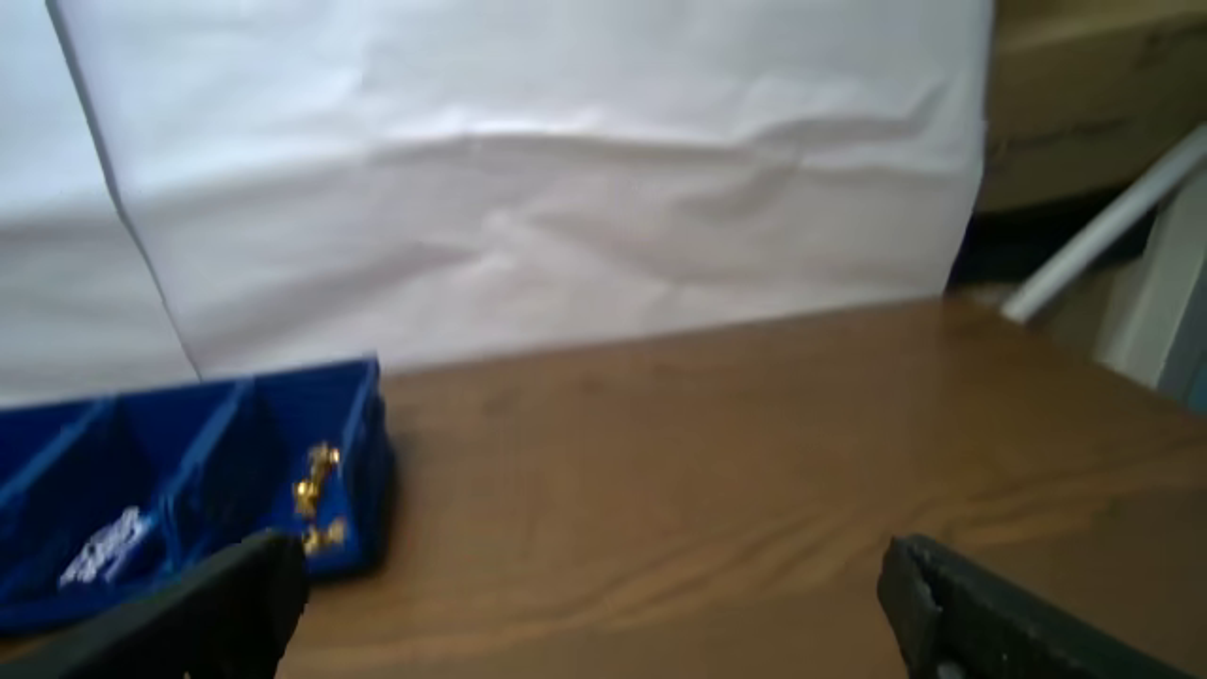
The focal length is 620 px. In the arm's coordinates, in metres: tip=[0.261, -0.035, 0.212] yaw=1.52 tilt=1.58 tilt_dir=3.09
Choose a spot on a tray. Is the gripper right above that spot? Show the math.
Tray: at (225, 425)
Spot straight below the gripper: below the picture
Gap right in the picture ~ -0.269 m
Gap up in the picture ~ 0.263 m
Picture right, in the arm's axes = (cos(yaw), sin(yaw)) = (cos(1.52), sin(1.52)) = (0.051, 0.999)
Picture up, in the arm's axes = (-sin(yaw), cos(yaw)) = (-0.999, 0.051)
Move = gap right * picture right + gap up * picture up = -0.269 * (0.051, 0.999) + 0.263 * (-0.999, 0.051) = (-0.276, -0.255) m
Goal = tip + move = (0.261, -0.035) + (-0.276, -0.255) = (-0.015, -0.290) m
Distance to move = sqrt((-0.276)**2 + (-0.255)**2) = 0.376 m
Lined up (within 0.02 m)? 0.376 >= 0.02, so no
